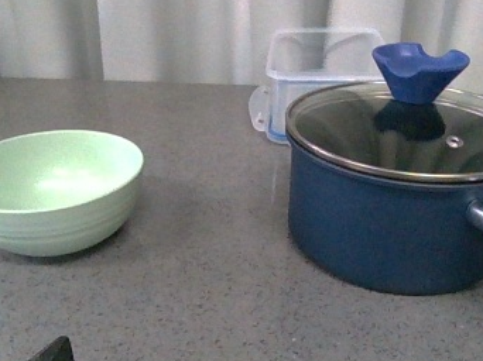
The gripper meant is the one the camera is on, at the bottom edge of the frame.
I need to line up with the green bowl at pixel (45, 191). How far sideways, in centimeters?
Answer: 17.3 left
How far must the end effector move forward until its tips are level with the green bowl, in centimeters? Leave out the unit.
Answer: 33.3
